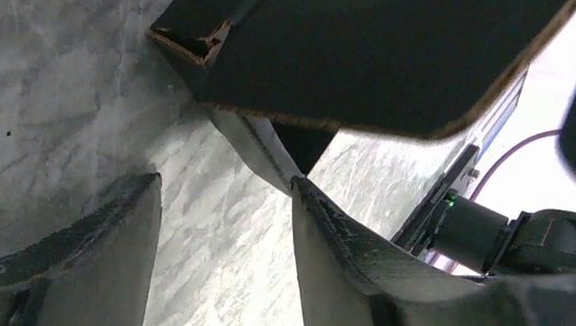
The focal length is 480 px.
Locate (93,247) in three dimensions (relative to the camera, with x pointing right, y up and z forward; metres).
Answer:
(-0.036, -0.016, 0.087)

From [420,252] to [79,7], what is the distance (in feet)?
1.442

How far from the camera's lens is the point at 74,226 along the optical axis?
97mm

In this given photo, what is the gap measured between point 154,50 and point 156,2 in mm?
13

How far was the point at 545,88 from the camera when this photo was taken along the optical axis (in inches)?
26.50

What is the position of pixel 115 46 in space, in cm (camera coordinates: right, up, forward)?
(-4.5, 3.0, 11.7)

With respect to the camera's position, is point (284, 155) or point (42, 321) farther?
point (284, 155)

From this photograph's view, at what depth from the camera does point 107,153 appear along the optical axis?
0.130m

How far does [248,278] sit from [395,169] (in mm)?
167

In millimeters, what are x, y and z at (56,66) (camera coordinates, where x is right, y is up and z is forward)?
(-55, 23, 106)

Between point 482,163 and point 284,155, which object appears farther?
point 482,163

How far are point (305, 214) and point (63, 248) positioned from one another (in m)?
0.054

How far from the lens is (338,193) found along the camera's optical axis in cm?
28.6

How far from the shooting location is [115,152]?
13.3 cm

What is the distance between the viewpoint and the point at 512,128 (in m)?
0.733

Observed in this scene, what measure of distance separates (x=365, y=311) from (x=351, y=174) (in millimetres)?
231

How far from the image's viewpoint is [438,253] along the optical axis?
0.514 m

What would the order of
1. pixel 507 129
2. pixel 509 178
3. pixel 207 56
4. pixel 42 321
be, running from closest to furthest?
pixel 42 321, pixel 207 56, pixel 507 129, pixel 509 178

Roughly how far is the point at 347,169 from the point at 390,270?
20.2cm

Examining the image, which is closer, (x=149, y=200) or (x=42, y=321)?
(x=42, y=321)

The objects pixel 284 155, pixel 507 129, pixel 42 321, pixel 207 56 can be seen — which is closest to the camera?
pixel 42 321

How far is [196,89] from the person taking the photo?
0.407ft

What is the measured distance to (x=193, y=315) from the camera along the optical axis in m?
0.206
